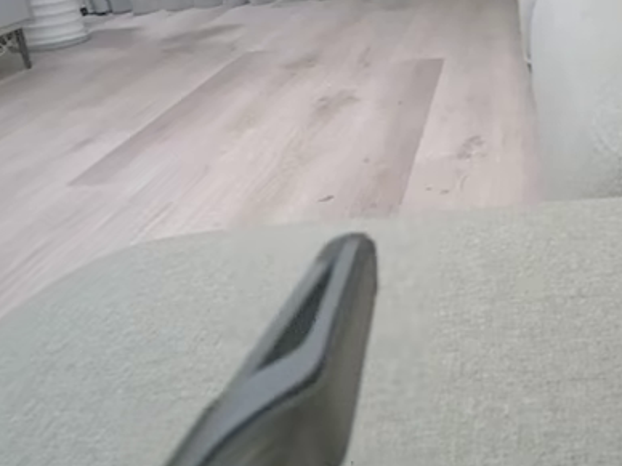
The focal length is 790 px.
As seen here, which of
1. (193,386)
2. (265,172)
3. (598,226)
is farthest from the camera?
(265,172)

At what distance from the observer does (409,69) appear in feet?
7.62

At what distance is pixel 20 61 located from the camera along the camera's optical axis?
318.5 centimetres

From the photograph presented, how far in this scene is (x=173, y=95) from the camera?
7.833 feet

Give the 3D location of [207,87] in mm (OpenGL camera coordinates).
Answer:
(-291, 431, -2448)

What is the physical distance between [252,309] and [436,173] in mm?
1172

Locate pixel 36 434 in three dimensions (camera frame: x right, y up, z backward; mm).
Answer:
(-105, -80, -352)

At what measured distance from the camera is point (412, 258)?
0.42 metres

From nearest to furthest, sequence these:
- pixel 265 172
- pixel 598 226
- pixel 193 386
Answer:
pixel 193 386, pixel 598 226, pixel 265 172

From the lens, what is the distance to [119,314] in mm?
439

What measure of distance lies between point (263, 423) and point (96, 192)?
5.614 feet

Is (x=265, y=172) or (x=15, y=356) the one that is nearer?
(x=15, y=356)

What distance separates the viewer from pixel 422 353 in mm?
328

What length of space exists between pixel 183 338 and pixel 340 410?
314 mm

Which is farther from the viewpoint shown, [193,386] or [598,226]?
[598,226]

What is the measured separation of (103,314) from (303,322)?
0.37 meters

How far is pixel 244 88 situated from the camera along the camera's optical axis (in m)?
2.35

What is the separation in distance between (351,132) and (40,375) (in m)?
1.50

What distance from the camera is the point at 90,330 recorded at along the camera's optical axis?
1.408ft

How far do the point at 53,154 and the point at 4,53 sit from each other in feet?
4.89

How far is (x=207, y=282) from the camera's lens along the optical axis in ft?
1.48

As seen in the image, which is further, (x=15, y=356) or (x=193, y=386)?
(x=15, y=356)

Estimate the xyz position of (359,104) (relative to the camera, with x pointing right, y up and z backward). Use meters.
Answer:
(0.124, 0.328, -2.037)
